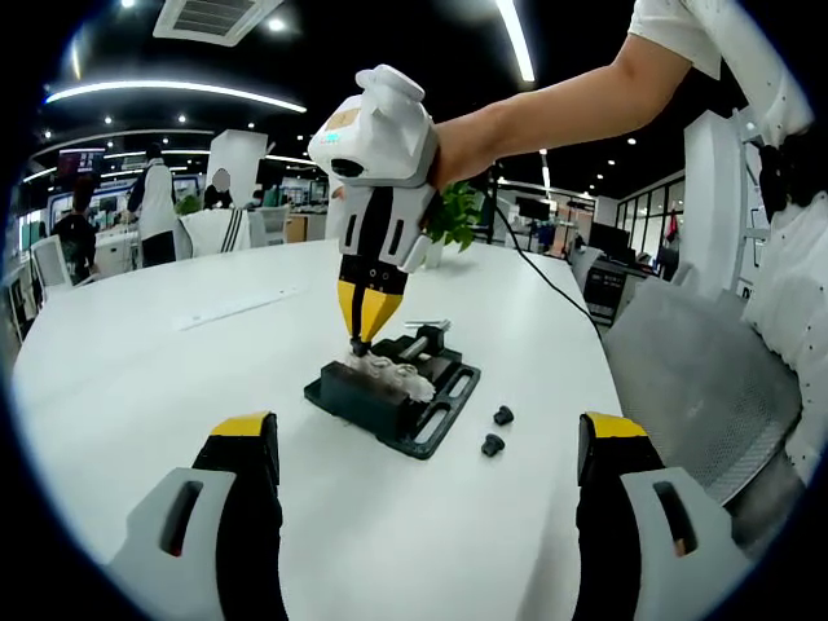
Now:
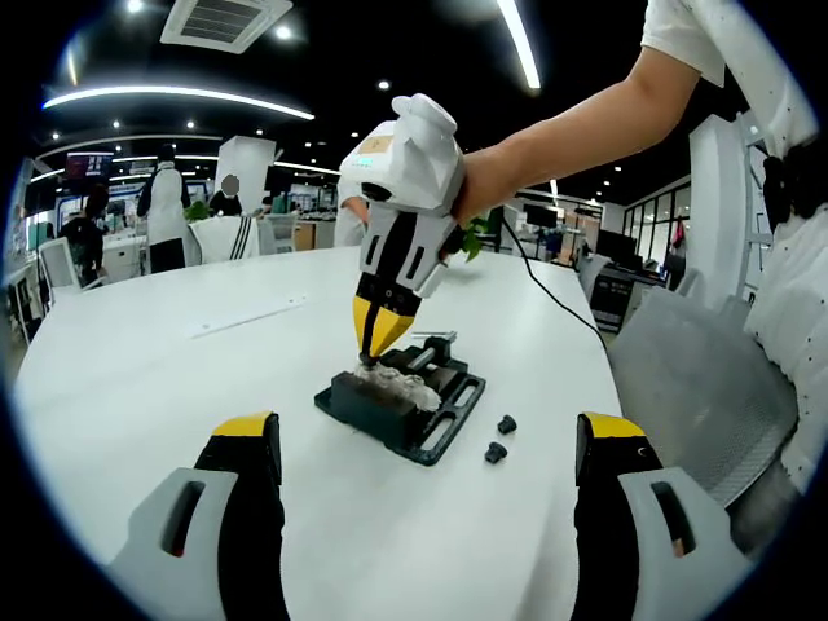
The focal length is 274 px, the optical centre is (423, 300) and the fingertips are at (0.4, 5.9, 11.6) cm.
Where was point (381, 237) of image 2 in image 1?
[358, 216]
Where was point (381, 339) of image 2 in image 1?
[370, 323]
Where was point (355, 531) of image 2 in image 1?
[347, 528]
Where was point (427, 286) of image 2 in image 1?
[411, 260]
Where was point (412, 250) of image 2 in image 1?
[391, 225]
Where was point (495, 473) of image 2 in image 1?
[492, 466]
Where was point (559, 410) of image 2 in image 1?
[556, 401]
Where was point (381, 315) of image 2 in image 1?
[367, 296]
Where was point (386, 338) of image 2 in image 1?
[375, 321]
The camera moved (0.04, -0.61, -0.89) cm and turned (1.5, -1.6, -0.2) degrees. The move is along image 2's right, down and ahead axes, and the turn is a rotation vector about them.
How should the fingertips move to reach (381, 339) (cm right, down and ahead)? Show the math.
In image 1: (370, 323)
Lens distortion: small
Corrected for the turn = (370, 323) rotated by (-1.5, 1.6, 0.2) degrees = (378, 330)
Parallax in y = 330 − 339 = -9 px, too small to triangulate
Estimated depth ≈ 22.2 cm
Right of the camera = (x − centre x) × depth ÷ focal length = (381 − 423) × 22.2 ÷ 274 = -3.4 cm
Down from the camera = (y − centre y) × depth ÷ focal length = (339 − 300) × 22.2 ÷ 274 = 3.2 cm
Offset = (right, down, depth) − fingertips = (-3.4, 3.2, 22.2) − (0.4, 5.9, 11.6) = (-3.8, -2.7, 10.6) cm
Between the fingers? no
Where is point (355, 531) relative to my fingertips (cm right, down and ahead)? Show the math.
In image 1: (347, 528)
Lens distortion: too large to triangulate
Estimated depth ≈ 13.0 cm
Right of the camera ≈ -4.5 cm
Down from the camera ≈ 15.4 cm
Offset = (right, down, depth) − fingertips = (-4.5, 15.4, 13.0) − (0.4, 5.9, 11.6) = (-4.9, 9.5, 1.4) cm
Between the fingers? no
